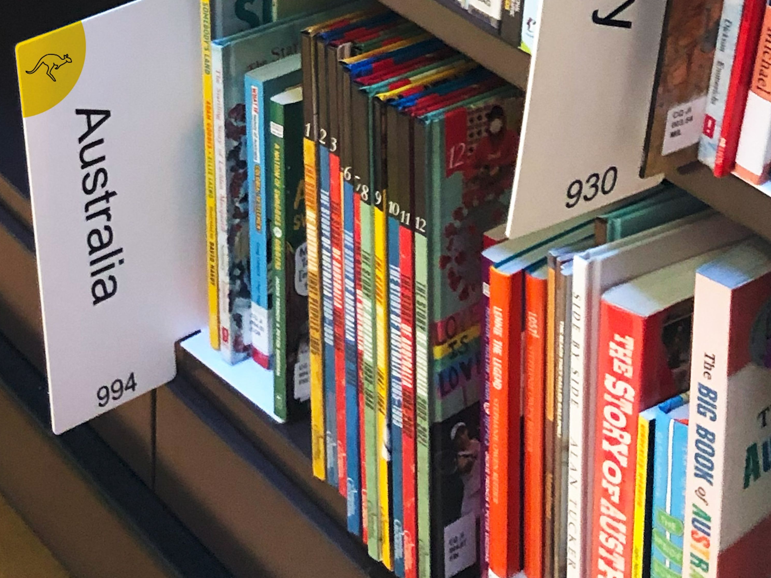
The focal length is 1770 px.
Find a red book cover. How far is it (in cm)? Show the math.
Pixel: (339, 309)
Edges: (333, 152), (345, 496)
Size in pixels = √((345 − 333)² + (496 − 152)²) = 344 px
Physical size ≈ 21.2 cm
Depth = focal length × physical size / size in pixels = 1770 × 21.2 / 344 = 109.1 cm
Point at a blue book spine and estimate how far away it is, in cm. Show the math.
Pixel: (396, 395)
Edges: (390, 152), (399, 573)
Size in pixels = √((399 − 390)² + (573 − 152)²) = 421 px
Physical size ≈ 25.3 cm
Depth = focal length × physical size / size in pixels = 1770 × 25.3 / 421 = 106.4 cm
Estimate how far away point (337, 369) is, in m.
1.124
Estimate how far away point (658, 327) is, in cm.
90.3
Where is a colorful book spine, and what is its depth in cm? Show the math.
Pixel: (312, 257)
Edges: (304, 32), (320, 478)
Size in pixels = √((320 − 304)² + (478 − 32)²) = 446 px
Physical size ≈ 27.7 cm
Depth = focal length × physical size / size in pixels = 1770 × 27.7 / 446 = 109.9 cm
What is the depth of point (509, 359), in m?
0.987
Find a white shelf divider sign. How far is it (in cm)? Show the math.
Pixel: (118, 198)
Edges: (103, 411), (126, 4)
Size in pixels = √((126 − 103)² + (411 − 4)²) = 408 px
Physical size ≈ 27.3 cm
Depth = focal length × physical size / size in pixels = 1770 × 27.3 / 408 = 118.4 cm
